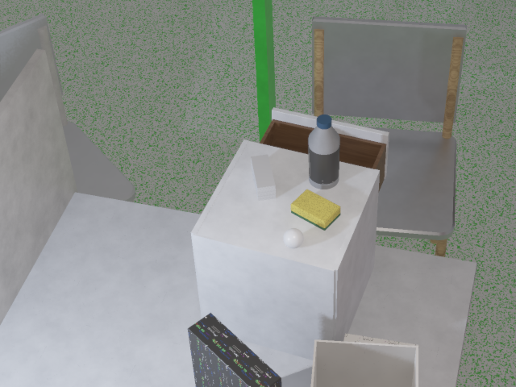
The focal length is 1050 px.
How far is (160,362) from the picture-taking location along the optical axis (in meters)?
2.225

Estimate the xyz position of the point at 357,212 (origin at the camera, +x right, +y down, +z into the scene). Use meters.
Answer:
(0.199, 0.038, 2.091)

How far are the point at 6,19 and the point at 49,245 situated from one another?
2178 millimetres

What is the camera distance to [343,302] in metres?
2.120

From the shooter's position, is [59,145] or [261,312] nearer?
[261,312]

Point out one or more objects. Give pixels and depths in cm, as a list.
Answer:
- bottle [324,154]: 207.1 cm

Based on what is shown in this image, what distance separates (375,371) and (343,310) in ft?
0.466

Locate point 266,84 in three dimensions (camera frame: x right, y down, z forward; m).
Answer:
(0.024, -0.312, 2.995)

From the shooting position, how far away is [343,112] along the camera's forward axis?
121.83 inches

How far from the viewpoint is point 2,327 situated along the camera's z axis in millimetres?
2308

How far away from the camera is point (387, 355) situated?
80.54 inches

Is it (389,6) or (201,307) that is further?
(389,6)

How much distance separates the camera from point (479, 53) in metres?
4.112

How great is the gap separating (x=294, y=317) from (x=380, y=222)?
79.7 cm

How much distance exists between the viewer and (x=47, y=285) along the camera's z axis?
239.0cm

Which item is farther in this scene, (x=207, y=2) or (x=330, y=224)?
(x=207, y=2)

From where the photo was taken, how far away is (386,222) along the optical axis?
286.2 cm

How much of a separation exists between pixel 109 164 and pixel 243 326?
1.012m
